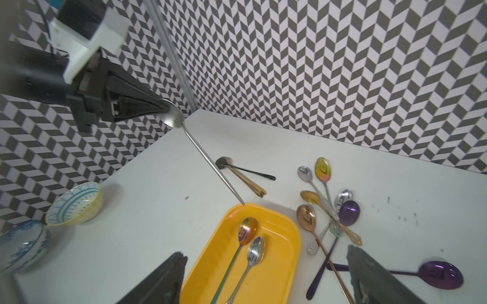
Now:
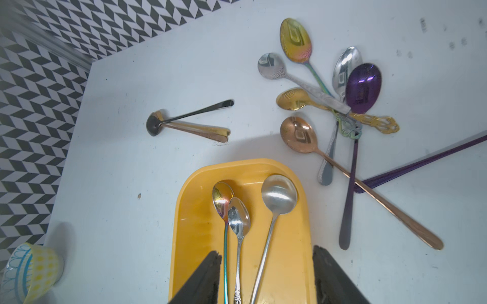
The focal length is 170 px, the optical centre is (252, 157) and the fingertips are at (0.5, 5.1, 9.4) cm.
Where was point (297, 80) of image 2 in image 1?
[316, 189]
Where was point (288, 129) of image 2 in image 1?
[302, 210]
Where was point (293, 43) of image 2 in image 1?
[321, 170]
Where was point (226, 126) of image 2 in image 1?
[265, 189]
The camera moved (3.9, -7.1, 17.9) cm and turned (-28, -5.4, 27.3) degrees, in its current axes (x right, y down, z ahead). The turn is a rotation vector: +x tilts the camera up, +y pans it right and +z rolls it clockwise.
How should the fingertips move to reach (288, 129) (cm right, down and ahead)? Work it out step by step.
Same point in image 1: (302, 210)
Lens distortion: small, but non-square pixels can throw off triangulation
Estimated depth ≈ 23.0 cm
Right of the camera ≈ 4.8 cm
Down from the camera ≈ -3.6 cm
From the fingertips = (right, down, depth) - fingertips = (4.8, -3.6, 23.0) - (0.5, 5.1, 9.4) = (4.3, -8.7, 13.6) cm
Would the fingertips close on that exact spot? no
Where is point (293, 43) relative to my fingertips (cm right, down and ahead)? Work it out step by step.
Same point in image 1: (321, 170)
Lens distortion: small, but non-square pixels can throw off triangulation
Estimated depth ≈ 25.3 cm
Right of the camera ≈ 6.0 cm
Down from the camera ≈ -15.9 cm
From the fingertips = (right, down, depth) - fingertips = (6.0, -15.9, 25.3) - (0.5, 5.1, 9.4) = (5.5, -21.0, 15.9) cm
Would the fingertips close on that exact spot? no
